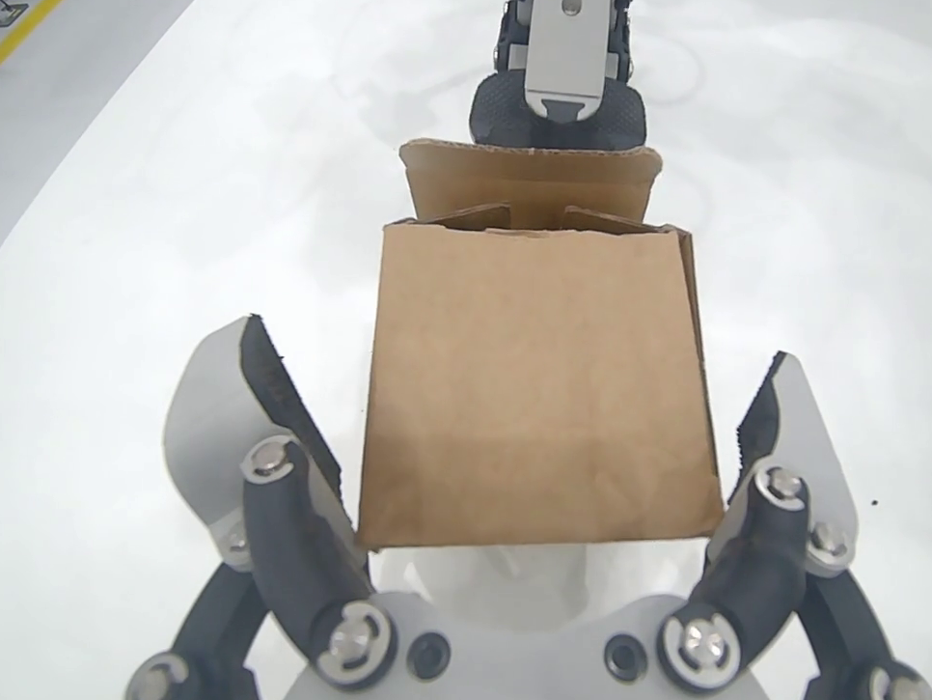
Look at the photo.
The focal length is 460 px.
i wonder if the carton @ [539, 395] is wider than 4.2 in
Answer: no
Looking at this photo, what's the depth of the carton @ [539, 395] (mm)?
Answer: 110
